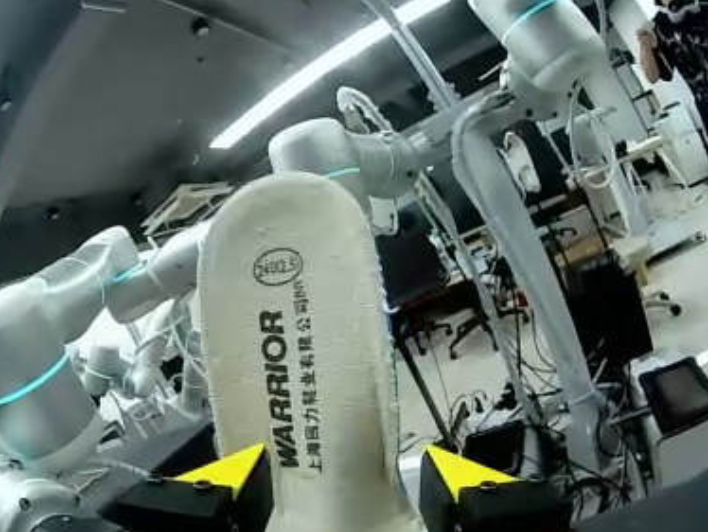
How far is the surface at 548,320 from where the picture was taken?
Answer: 0.91 meters
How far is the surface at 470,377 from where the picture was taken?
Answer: 2.46 meters
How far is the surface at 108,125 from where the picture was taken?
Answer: 3.29 meters
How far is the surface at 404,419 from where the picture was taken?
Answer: 2.36 meters
